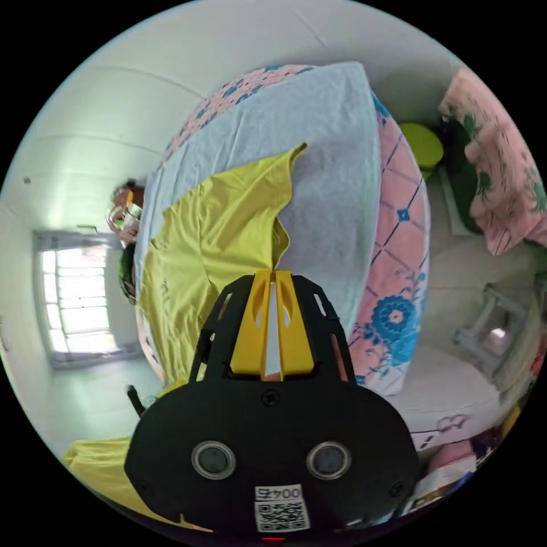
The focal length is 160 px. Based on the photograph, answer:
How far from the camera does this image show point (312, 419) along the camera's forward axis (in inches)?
1.49

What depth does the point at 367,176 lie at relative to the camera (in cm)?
14.5

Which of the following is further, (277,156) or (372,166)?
(277,156)

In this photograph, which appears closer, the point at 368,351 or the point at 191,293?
the point at 368,351

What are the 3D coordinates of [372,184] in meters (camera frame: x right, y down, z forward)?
(0.111, -0.106, 0.143)

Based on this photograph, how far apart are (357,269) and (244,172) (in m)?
0.253

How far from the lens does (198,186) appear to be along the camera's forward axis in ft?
1.105

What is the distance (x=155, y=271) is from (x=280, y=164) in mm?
620

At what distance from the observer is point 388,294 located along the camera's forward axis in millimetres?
147

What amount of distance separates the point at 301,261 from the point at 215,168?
1.018ft

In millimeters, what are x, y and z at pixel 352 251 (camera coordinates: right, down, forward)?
(88, -30, 165)

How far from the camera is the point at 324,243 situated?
0.184m

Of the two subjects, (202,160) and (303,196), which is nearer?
(303,196)

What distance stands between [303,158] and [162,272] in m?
0.548

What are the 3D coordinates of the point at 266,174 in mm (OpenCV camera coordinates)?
(-12, -152, 205)

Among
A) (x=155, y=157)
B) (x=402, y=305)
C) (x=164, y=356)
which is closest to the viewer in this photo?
(x=402, y=305)

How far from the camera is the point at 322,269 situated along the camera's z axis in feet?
0.612

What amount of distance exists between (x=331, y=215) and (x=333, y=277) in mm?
74

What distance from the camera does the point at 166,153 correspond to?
612 millimetres

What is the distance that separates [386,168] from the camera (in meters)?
0.133

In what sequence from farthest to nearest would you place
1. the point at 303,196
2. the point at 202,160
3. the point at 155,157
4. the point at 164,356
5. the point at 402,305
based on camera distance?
the point at 155,157 → the point at 164,356 → the point at 202,160 → the point at 303,196 → the point at 402,305

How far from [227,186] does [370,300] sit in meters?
0.314

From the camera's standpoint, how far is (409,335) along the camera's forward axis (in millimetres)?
132
